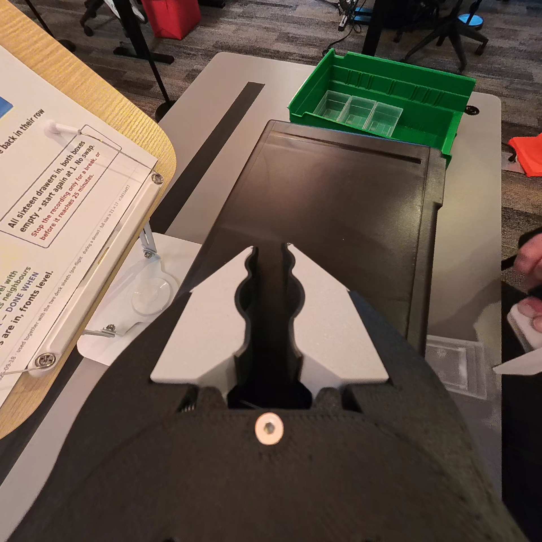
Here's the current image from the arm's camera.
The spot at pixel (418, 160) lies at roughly 0.189 m from the camera.
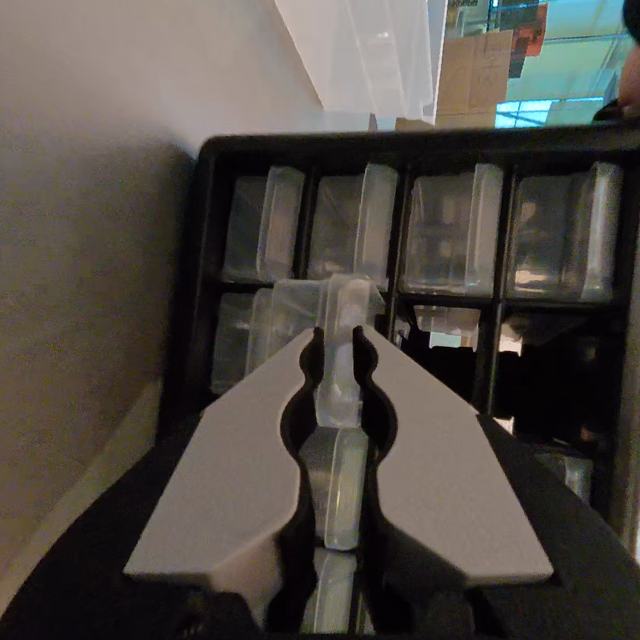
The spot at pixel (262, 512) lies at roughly 0.069 m from the camera.
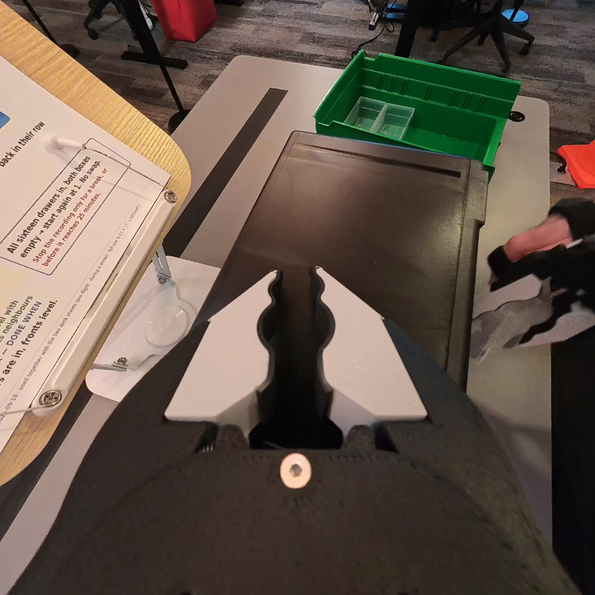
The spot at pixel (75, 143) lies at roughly 0.211 m from the camera.
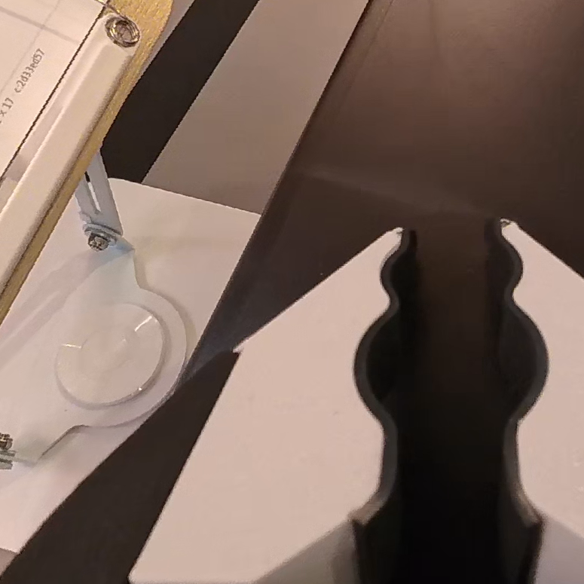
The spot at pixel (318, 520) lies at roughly 0.070 m from the camera.
